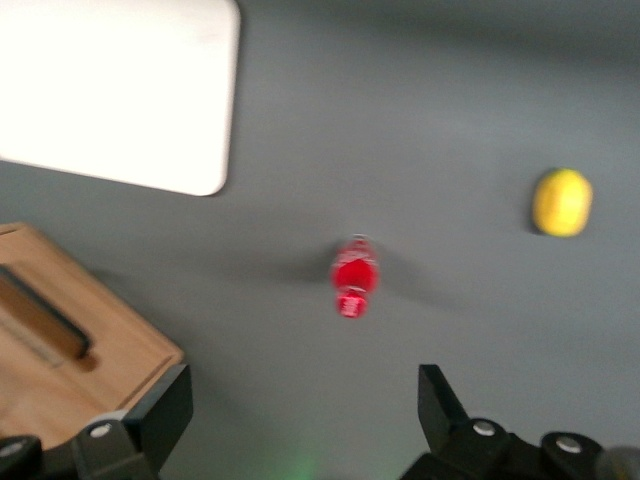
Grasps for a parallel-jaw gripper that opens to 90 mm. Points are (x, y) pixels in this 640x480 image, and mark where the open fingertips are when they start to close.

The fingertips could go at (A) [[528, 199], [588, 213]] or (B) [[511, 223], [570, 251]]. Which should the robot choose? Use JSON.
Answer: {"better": "A", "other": "slips"}

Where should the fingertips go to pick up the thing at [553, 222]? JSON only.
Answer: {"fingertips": [[523, 206], [594, 200]]}

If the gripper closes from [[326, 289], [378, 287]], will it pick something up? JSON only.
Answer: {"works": true}

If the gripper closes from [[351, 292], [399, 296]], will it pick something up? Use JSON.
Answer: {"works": false, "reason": "finger_hits_object"}

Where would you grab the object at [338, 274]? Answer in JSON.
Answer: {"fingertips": [[329, 285], [377, 291]]}

